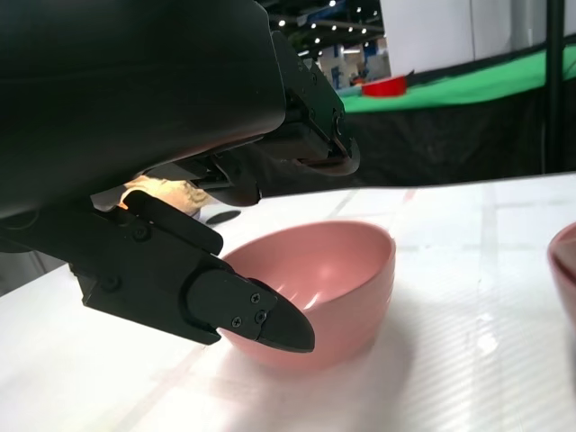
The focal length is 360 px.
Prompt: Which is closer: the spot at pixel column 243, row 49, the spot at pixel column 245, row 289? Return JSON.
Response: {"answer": "spot at pixel column 243, row 49"}

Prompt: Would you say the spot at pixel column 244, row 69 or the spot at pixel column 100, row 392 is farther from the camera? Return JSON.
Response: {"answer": "spot at pixel column 100, row 392"}

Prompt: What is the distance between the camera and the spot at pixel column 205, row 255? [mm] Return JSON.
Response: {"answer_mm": 102}

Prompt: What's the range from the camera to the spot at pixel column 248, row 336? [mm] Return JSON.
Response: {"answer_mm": 108}

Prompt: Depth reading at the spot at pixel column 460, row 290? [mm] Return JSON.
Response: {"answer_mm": 241}

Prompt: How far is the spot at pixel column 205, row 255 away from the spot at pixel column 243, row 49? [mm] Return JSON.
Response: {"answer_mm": 55}

